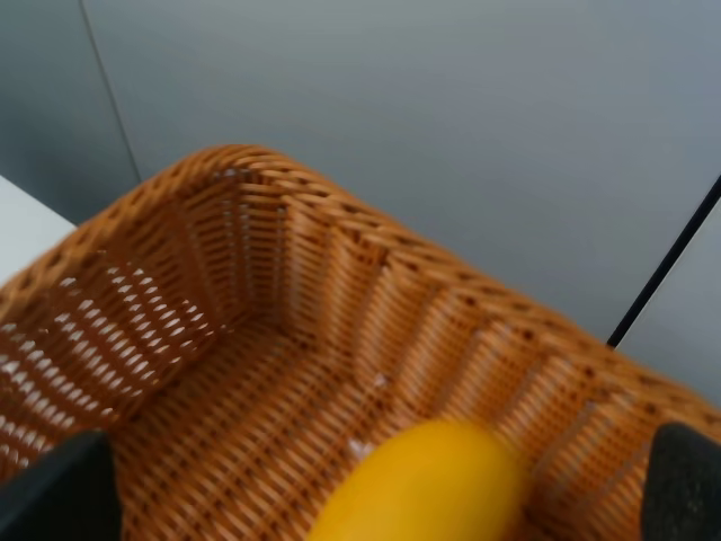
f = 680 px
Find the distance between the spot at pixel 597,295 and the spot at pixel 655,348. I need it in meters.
Approximately 0.05 meters.
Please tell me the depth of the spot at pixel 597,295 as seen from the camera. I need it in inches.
Somewhere near 16 inches.
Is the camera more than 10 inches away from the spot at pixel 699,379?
Yes.
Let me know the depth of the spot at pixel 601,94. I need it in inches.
About 13 inches from the camera.
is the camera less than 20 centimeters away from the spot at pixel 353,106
No.
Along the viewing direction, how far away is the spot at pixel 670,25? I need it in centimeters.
28 centimeters or so.
